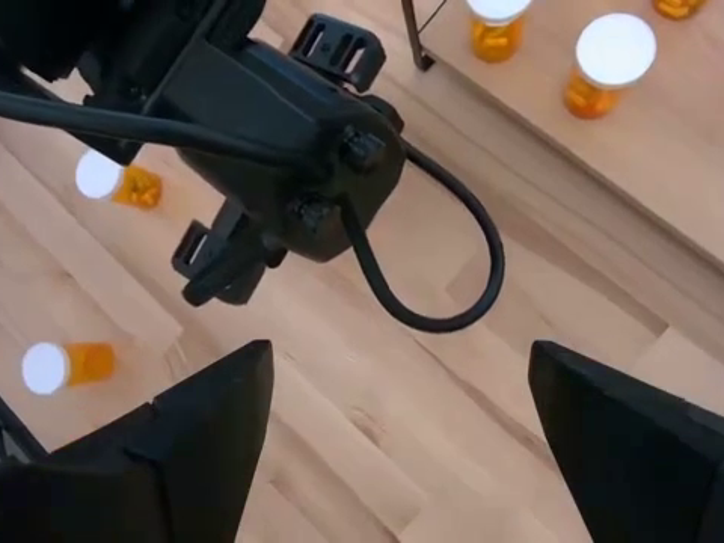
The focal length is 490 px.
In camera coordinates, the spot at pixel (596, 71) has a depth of 30 centimetres.
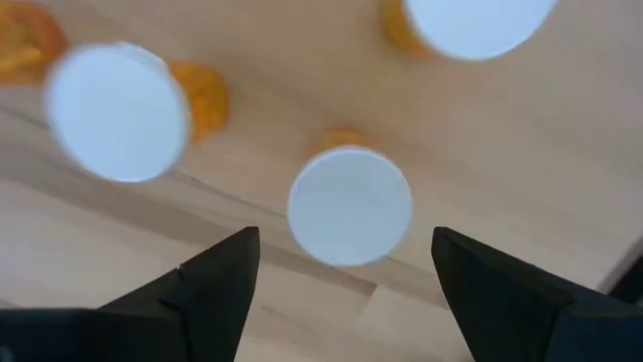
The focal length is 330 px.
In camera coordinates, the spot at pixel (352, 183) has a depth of 12 centimetres.
